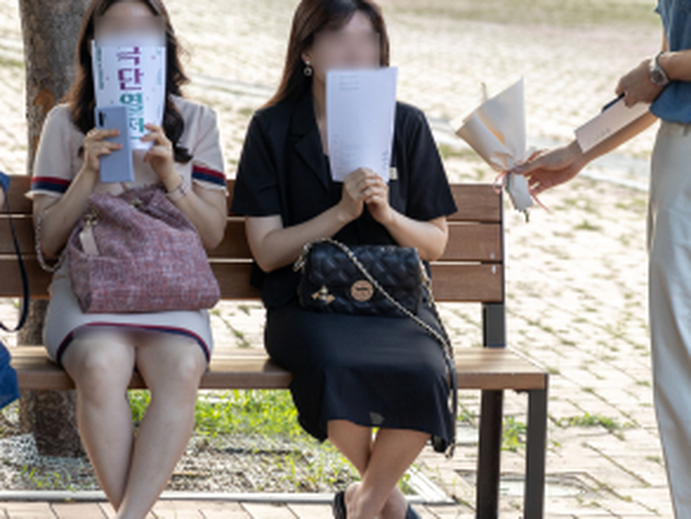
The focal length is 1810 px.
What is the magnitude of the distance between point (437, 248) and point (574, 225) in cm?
518

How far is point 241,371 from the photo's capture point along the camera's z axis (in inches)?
169

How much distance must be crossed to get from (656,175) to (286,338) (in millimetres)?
977

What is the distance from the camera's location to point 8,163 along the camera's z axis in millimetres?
10061

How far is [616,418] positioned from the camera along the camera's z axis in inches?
237

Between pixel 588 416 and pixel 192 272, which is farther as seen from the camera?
pixel 588 416

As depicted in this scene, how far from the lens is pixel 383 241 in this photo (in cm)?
443

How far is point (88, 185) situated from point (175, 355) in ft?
1.51

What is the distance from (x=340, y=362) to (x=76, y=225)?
730 mm

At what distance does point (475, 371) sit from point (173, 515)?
0.97 meters

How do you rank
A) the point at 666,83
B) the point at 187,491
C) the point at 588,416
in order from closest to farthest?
the point at 666,83, the point at 187,491, the point at 588,416

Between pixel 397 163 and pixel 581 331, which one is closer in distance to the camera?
pixel 397 163

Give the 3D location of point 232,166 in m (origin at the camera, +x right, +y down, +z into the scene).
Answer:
(-0.64, -0.53, 10.22)

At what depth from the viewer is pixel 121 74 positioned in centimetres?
412

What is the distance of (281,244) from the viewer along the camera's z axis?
4.38 m

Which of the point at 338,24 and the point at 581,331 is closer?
the point at 338,24

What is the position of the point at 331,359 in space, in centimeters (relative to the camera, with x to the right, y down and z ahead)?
(-3, 23, 419)

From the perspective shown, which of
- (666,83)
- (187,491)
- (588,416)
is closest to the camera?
(666,83)

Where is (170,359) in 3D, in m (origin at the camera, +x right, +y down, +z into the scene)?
(-0.40, 0.23, 4.19)

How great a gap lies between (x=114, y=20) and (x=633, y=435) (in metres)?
2.42

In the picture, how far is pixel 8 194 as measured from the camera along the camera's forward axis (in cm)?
461

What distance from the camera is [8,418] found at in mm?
5537

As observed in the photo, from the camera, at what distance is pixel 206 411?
5.69 metres
